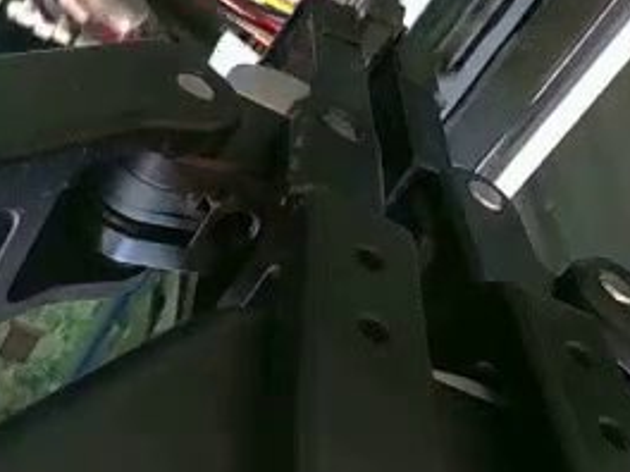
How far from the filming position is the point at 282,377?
0.256 feet

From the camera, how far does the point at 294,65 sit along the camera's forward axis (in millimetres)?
136

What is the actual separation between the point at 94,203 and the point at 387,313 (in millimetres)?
40

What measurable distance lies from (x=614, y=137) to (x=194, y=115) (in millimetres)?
203

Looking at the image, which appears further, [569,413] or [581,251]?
[581,251]

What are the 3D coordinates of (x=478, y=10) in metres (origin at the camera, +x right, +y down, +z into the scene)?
(0.032, -0.044, 0.183)

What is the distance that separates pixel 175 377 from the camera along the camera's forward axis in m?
0.078

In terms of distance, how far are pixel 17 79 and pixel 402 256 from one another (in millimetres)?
43

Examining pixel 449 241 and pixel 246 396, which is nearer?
pixel 246 396

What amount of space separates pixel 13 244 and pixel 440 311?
1.99 inches

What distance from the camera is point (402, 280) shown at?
0.091 metres

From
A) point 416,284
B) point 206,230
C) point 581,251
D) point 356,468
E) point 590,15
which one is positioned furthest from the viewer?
point 581,251

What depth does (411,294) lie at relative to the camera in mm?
90

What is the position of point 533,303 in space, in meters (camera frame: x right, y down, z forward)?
(0.023, 0.007, 0.101)

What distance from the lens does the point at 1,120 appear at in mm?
89

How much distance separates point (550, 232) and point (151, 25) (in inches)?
5.33

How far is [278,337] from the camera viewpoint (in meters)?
0.084

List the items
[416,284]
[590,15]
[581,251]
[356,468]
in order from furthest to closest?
[581,251] > [590,15] > [416,284] > [356,468]

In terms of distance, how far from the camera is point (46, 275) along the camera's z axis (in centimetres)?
10.3

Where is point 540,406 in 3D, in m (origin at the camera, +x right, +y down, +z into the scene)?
(0.020, 0.015, 0.088)

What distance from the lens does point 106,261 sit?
10.8 centimetres

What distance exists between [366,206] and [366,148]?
14 mm

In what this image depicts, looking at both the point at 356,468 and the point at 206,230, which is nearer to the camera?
the point at 356,468
